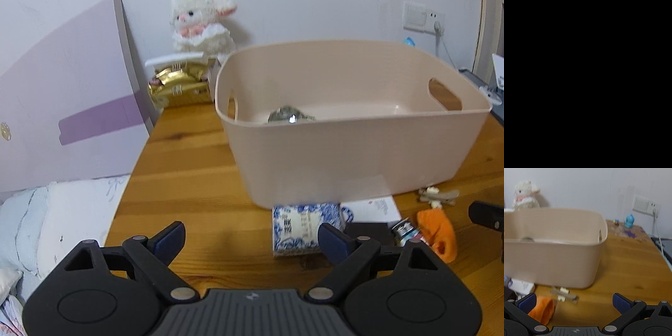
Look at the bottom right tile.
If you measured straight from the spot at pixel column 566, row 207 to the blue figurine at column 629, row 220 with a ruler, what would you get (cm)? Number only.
33.9
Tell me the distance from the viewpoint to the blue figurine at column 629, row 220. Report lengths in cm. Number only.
56.6
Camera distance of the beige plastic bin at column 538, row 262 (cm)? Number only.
18.7
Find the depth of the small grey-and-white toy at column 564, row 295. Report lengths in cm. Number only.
21.7
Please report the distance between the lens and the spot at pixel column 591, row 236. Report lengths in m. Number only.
0.356
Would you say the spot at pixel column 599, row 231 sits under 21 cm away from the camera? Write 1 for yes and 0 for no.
0
